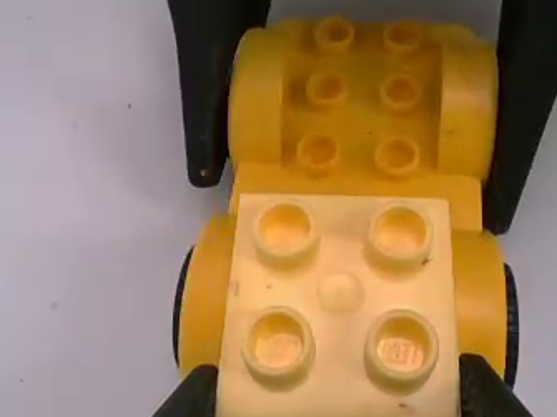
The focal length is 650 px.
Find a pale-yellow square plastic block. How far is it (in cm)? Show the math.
Position in the image: (340, 359)
Edge pixels: (220, 374), (458, 374)
Size in the image = 458 - 220 = 238 px
Physical size ~ 3.1 cm
Depth = focal length * physical size / size in the image = 650 * 3.1 / 238 = 8.5 cm
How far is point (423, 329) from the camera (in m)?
0.086
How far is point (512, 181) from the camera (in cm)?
13.1
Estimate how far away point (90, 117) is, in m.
0.170
